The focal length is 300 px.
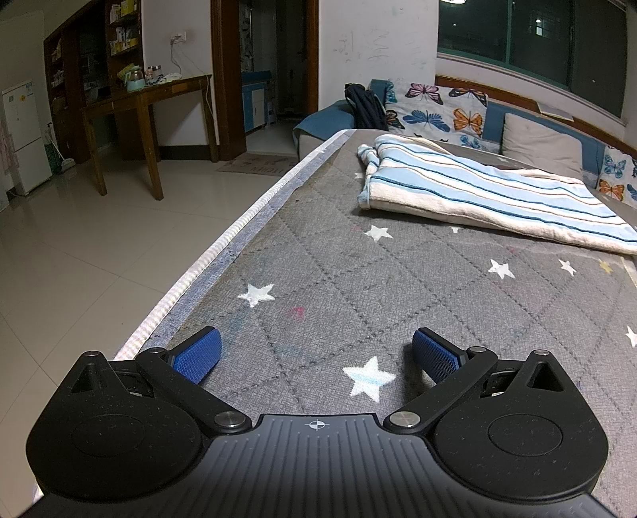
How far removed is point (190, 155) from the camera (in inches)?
93.32

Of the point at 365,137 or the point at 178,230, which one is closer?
the point at 365,137

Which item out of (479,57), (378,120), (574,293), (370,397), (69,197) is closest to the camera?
(370,397)

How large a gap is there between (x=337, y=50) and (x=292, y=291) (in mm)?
2068

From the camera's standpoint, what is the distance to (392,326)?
6.64 inches

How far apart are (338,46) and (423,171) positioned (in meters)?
1.906

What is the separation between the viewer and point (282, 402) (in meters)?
0.133

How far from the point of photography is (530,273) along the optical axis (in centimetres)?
20.7

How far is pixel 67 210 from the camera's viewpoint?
5.929 ft

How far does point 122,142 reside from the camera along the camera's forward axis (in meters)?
2.399

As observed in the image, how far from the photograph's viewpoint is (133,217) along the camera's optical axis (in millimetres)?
1635

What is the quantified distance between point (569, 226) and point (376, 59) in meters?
1.889

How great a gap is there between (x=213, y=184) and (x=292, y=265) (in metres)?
1.974

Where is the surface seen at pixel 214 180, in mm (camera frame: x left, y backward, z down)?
(747, -2019, -645)

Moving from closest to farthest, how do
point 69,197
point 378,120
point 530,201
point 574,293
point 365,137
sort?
point 574,293, point 530,201, point 365,137, point 378,120, point 69,197

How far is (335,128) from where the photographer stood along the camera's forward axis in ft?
3.949

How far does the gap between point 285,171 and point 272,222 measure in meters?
1.964

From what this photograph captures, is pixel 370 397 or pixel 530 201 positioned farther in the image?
pixel 530 201

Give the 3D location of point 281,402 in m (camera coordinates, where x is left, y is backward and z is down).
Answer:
(0.017, -0.133, 0.063)

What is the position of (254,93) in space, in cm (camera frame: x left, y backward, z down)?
(64.4, -264.9, -179.7)

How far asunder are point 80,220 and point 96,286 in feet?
3.084

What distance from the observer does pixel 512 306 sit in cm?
17.8

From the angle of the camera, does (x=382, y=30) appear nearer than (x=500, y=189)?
No
